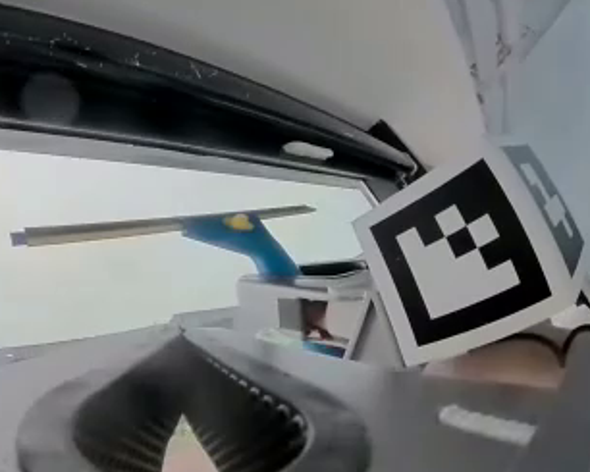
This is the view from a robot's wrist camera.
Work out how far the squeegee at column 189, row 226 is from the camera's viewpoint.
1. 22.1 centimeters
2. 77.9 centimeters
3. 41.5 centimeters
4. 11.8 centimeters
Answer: 1.
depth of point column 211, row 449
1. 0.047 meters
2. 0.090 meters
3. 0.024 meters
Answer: 2.
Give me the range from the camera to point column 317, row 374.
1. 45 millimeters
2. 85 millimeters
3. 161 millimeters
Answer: 2.
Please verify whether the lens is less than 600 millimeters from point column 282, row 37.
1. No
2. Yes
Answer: 2.
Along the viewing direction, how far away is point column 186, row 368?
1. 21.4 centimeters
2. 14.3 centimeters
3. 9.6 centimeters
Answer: 3.
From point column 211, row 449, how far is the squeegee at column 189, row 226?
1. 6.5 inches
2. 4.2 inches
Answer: 1.
